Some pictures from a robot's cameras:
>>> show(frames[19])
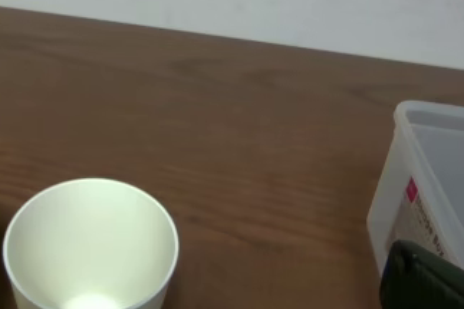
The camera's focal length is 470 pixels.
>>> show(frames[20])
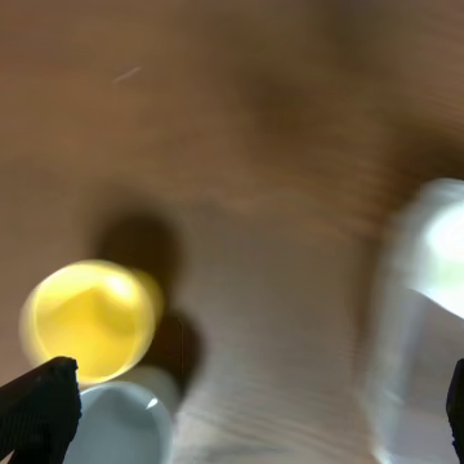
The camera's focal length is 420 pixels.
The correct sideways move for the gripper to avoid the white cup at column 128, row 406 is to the right.
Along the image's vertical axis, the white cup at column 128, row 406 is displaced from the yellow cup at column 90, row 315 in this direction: down.
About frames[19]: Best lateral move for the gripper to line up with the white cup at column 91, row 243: left.
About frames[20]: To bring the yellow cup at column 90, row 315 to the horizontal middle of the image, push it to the right.
